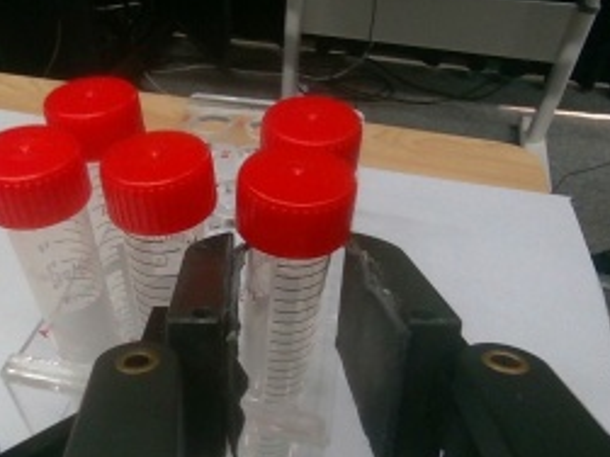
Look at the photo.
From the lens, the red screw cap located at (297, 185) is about 8 cm away.
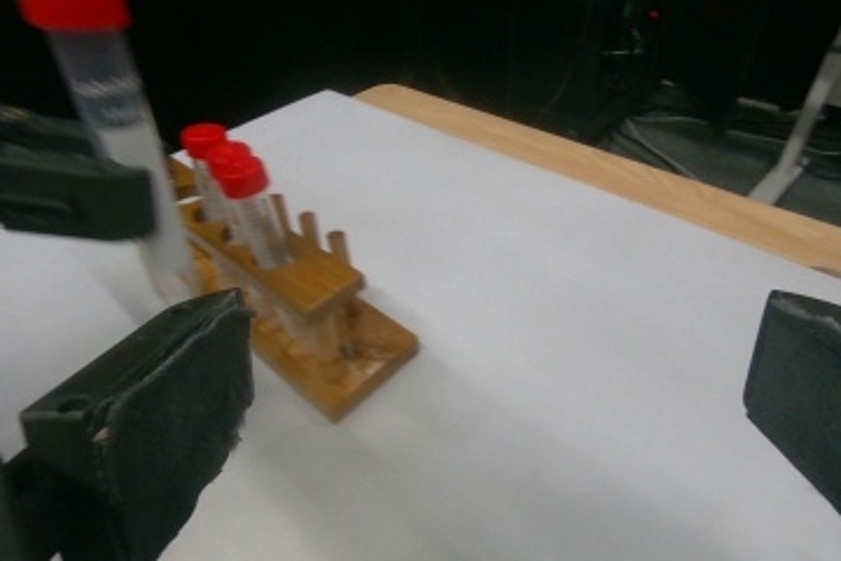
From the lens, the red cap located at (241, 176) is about 21 cm away.
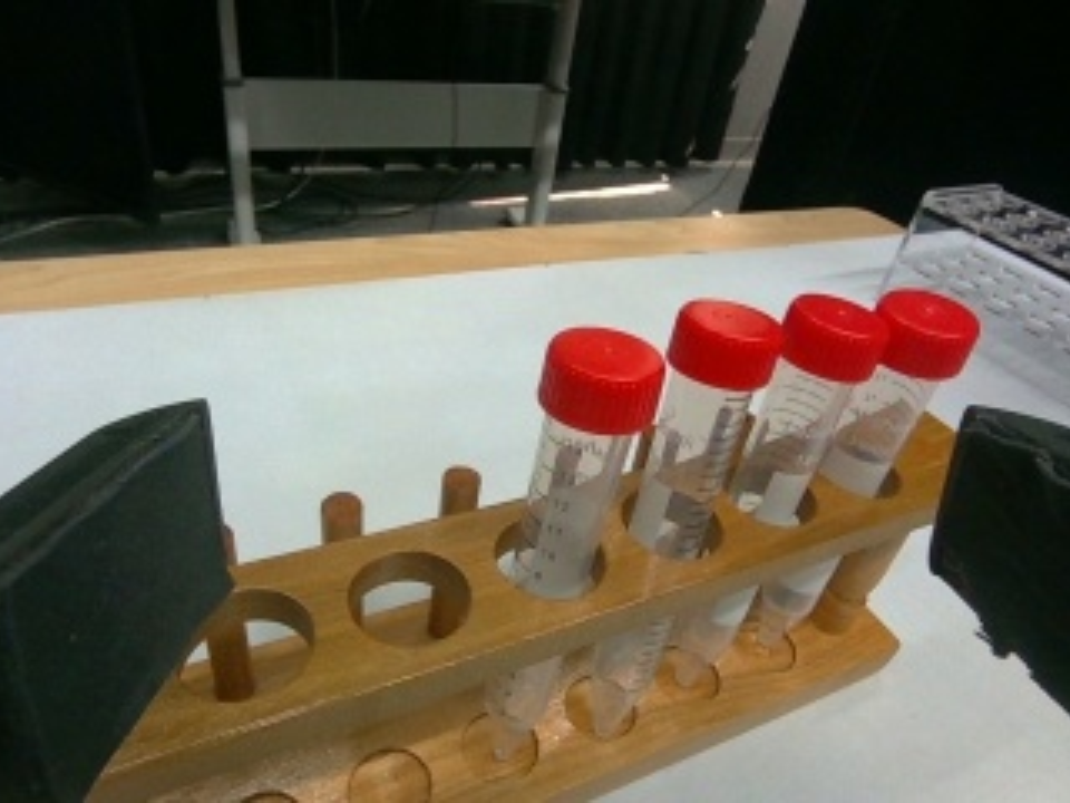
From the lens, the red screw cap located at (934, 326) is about 15 cm away.
